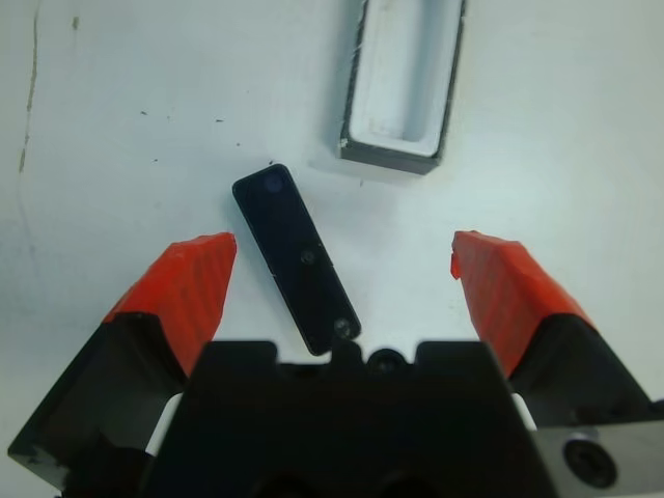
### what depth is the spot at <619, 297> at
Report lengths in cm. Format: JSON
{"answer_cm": 18.1}

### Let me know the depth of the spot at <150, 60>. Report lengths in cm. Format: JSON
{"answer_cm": 14.8}

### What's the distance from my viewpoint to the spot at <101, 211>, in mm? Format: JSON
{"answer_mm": 150}

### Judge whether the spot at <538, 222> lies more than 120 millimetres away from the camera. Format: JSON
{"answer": true}

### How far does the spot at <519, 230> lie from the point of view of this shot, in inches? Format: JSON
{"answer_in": 6.8}

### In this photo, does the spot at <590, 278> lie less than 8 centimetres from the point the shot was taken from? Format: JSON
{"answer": false}

